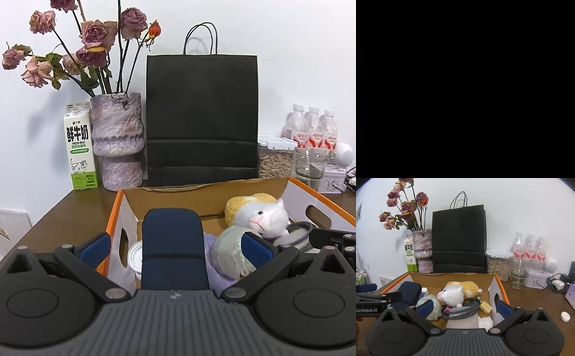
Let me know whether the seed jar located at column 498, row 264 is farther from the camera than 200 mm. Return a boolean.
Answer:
true
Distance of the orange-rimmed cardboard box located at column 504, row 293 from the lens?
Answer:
The camera is separated from the orange-rimmed cardboard box located at column 504, row 293 by 221 mm.
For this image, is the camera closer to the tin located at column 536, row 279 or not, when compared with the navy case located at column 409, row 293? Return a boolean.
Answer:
false
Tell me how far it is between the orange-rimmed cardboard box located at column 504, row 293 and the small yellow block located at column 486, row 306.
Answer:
Between the orange-rimmed cardboard box located at column 504, row 293 and the small yellow block located at column 486, row 306, the distance is 65 mm.
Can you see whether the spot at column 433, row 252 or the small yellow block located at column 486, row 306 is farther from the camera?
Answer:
Between the spot at column 433, row 252 and the small yellow block located at column 486, row 306, the object deeper in the scene is the spot at column 433, row 252.
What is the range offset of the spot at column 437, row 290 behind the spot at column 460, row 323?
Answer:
Along the optical axis, the spot at column 437, row 290 is offset behind the spot at column 460, row 323 by 196 mm.
